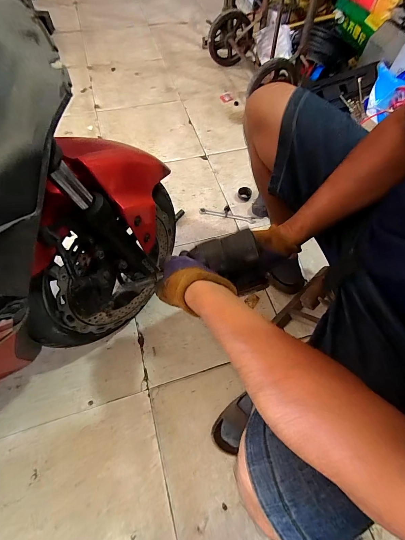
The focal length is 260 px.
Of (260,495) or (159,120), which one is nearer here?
(260,495)

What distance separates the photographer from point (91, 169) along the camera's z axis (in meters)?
0.402

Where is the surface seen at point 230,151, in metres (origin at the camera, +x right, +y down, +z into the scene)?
(0.123, -0.505, 1.109)

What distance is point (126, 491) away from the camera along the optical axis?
0.608 m

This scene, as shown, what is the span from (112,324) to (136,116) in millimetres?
1004

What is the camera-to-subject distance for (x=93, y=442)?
64.5cm

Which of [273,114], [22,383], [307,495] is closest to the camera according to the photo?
[307,495]

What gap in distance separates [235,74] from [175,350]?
142.4 centimetres

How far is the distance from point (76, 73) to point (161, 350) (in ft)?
4.733

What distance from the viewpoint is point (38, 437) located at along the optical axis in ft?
2.117

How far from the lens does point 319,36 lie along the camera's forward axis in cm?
120.4

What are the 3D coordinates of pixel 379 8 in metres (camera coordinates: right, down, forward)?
(0.837, -1.238, 1.195)

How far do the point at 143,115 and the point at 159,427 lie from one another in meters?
1.237

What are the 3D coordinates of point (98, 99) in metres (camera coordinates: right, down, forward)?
(-0.493, -0.812, 1.250)

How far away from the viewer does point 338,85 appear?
112.2 centimetres

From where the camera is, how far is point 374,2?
120.3cm

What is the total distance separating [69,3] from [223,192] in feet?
6.132

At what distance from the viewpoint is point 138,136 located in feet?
3.651

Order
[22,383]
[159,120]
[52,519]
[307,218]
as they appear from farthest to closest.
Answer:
[159,120] → [22,383] → [52,519] → [307,218]

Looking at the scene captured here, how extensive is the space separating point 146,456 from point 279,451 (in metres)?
0.519

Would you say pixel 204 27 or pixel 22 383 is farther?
pixel 204 27

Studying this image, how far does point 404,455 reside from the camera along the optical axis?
0.167 meters

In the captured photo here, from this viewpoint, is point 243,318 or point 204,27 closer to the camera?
point 243,318
